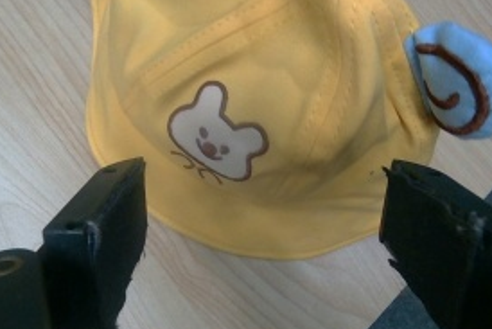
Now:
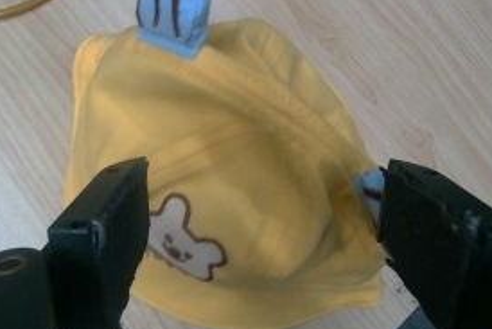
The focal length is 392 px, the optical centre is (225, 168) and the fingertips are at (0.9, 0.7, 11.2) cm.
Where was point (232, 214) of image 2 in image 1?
[272, 95]
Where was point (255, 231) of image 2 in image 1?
[298, 109]
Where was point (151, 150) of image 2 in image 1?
[183, 37]
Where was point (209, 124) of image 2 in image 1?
[246, 1]
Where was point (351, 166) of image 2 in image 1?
[401, 21]
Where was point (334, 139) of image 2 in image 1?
out of view
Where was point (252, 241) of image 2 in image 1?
[295, 121]
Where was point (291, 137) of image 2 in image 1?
out of view
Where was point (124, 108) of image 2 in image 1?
[152, 0]
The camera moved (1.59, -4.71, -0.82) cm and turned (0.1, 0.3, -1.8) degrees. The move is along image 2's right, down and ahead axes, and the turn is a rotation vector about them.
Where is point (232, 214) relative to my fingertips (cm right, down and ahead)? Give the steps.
In image 1: (272, 95)
Lens distortion: small
With the camera's turn undone = (272, 95) rotated by (-0.1, -0.3, 1.8) degrees = (272, 97)
Disparity in y = 97 - 214 = -117 px
Pixels from centre = 97 - 168 = -71 px
Depth = (focal length * move down - pixels from centre * move ahead) / disparity = (392 * (-4.71) - (-71) * (-0.82)) / (-117) = (-1846.32 - 58.22) / (-117) = -1904.54 / (-117) = 16.3 cm
Right of the camera = (x - centre x) * depth / focal length = (232 - 225) * 16.3 / 392 = 0.3 cm
Down from the camera = (y - centre y) * depth / focal length = (214 - 168) * 16.3 / 392 = 1.9 cm
From the fingertips = (right, down, depth) - fingertips = (0.3, 1.9, 16.3) - (0.9, 0.7, 11.2) = (-0.6, 1.2, 5.1) cm
Between the fingers? no
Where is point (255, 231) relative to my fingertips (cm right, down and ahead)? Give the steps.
In image 1: (298, 109)
Lens distortion: small
With the camera's turn undone = (298, 109) rotated by (-0.1, -0.3, 1.8) degrees = (298, 112)
Disparity in y = 112 - 231 = -119 px
Pixels from centre = 112 - 168 = -56 px
Depth = (focal length * move down - pixels from centre * move ahead) / disparity = (392 * (-4.71) - (-56) * (-0.82)) / (-119) = (-1846.32 - 45.92) / (-119) = -1892.24 / (-119) = 15.9 cm
Right of the camera = (x - centre x) * depth / focal length = (255 - 225) * 15.9 / 392 = 1.2 cm
Down from the camera = (y - centre y) * depth / focal length = (231 - 168) * 15.9 / 392 = 2.6 cm
From the fingertips = (right, down, depth) - fingertips = (1.2, 2.6, 15.9) - (0.9, 0.7, 11.2) = (0.3, 1.9, 4.7) cm
Between the fingers? no
